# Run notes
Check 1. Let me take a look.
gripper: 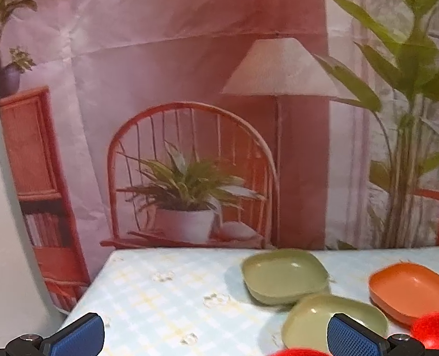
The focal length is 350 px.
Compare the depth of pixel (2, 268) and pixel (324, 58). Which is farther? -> That's pixel (2, 268).
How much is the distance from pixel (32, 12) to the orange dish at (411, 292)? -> Estimated: 104.7 cm.
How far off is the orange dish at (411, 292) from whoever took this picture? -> Approximately 51.4 cm.
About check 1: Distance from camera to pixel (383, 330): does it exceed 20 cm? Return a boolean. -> True
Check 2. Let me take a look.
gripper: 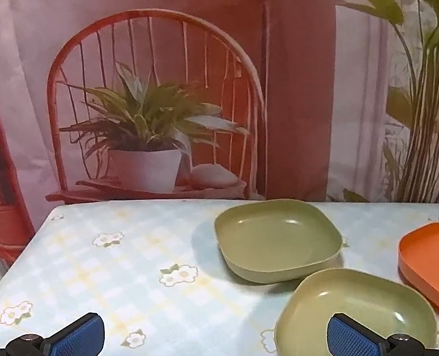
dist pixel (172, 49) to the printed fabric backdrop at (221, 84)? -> Somewhere around 9.8 cm.
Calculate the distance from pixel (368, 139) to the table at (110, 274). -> Straight line: 45.8 cm.
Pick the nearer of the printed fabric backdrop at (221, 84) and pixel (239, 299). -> Pixel (239, 299), I think.
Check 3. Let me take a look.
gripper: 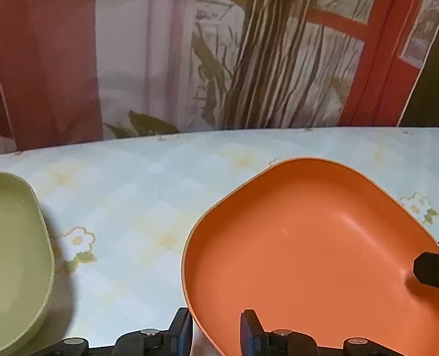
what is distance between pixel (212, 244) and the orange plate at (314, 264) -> ~6.4 cm
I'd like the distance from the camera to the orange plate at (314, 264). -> Looks like 19.5 cm.
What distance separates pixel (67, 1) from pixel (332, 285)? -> Somewhere around 31.6 cm.
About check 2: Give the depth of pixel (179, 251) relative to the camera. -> I'd estimate 43.5 cm.
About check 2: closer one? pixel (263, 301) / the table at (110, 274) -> It looks like pixel (263, 301) is nearer.
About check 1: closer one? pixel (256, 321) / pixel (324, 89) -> Closer: pixel (256, 321)
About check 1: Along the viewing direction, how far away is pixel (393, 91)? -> I'd say 64.7 cm.
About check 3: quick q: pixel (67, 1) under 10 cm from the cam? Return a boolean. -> False
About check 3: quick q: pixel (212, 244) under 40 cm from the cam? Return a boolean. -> True
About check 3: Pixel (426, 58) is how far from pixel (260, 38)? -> I'd say 23.0 cm.
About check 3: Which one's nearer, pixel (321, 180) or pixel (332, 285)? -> That would be pixel (332, 285).
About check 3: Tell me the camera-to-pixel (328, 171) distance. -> About 21.4 cm.
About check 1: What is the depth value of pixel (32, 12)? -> I'd say 72.4 cm.
